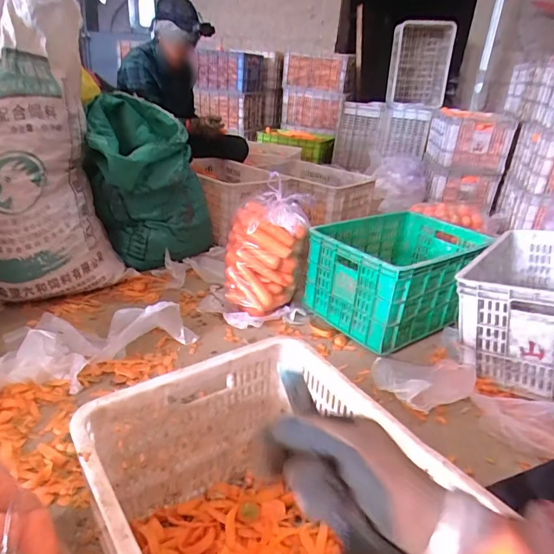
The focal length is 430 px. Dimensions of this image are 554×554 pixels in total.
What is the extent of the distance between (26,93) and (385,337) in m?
1.12

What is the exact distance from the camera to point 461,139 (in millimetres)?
2143

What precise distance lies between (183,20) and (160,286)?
116.1 centimetres

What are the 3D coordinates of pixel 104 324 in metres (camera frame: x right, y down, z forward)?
(-0.487, 0.134, 1.215)

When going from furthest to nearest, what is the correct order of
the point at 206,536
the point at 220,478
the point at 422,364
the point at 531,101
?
the point at 531,101, the point at 422,364, the point at 220,478, the point at 206,536

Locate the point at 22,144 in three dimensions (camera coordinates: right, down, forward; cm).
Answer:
(-66.4, -34.5, 112.0)

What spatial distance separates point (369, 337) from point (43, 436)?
782 mm

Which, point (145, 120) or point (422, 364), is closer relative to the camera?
point (422, 364)

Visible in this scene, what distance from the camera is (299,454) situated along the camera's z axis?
1.024 feet

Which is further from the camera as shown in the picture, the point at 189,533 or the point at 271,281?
the point at 271,281

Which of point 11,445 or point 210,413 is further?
point 11,445

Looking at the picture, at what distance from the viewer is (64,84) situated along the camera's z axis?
3.846 ft

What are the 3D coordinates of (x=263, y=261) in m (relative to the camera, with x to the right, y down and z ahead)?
(-0.039, -0.045, 1.219)

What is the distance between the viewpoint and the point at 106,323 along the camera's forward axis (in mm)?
1216

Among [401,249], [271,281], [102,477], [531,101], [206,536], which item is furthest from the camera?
[531,101]

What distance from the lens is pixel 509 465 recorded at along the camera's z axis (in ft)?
2.78

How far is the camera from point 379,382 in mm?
1034

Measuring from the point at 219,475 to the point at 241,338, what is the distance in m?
0.46

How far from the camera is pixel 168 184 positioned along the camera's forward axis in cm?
137.8

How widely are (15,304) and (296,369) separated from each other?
3.168 feet

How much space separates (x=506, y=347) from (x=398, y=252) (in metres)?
0.59

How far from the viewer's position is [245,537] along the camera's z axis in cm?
65.4

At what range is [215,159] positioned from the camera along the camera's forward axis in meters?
2.05
